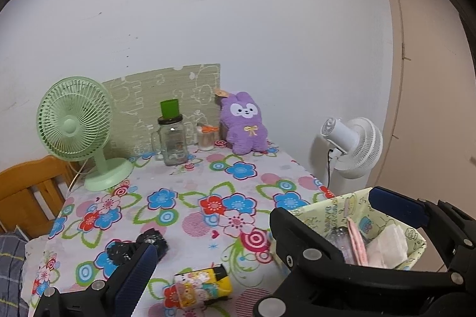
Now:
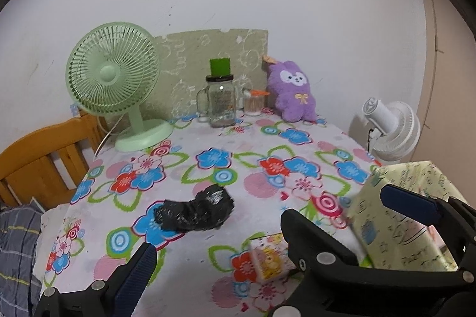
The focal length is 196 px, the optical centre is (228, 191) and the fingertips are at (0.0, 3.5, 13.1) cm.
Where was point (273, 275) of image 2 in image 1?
[189, 304]
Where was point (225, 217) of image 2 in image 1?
[161, 255]
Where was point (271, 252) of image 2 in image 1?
[189, 286]
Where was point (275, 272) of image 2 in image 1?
[190, 302]
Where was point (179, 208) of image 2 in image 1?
[125, 248]
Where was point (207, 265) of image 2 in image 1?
[146, 294]
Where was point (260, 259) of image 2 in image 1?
[179, 292]
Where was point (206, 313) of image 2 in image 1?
out of view
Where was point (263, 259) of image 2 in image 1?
[182, 291]
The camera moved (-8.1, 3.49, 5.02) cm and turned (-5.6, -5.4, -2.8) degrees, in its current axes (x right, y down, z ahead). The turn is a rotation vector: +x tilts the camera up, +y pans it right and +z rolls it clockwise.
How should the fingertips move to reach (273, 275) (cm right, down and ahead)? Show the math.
In image 1: (189, 304)
Lens distortion: too large to triangulate
Depth ≈ 18.3 cm
Right of the camera ≈ 4.5 cm
Down from the camera ≈ 8.5 cm
Offset = (right, down, depth) - fingertips = (4.5, 8.5, 18.3) - (0.0, 3.5, 13.1) = (4.5, 5.0, 5.2) cm
Between the fingers? no
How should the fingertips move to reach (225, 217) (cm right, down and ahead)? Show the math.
In image 1: (161, 255)
Lens distortion: too large to triangulate
Depth ≈ 25.3 cm
Right of the camera = (x - centre x) * depth / focal length = (225 - 228) * 25.3 / 196 = -0.4 cm
Down from the camera = (y - centre y) * depth / focal length = (217 - 191) * 25.3 / 196 = 3.4 cm
Offset = (right, down, depth) - fingertips = (-0.4, 3.4, 25.3) - (0.0, 3.5, 13.1) = (-0.4, -0.1, 12.2) cm
Between the fingers? no
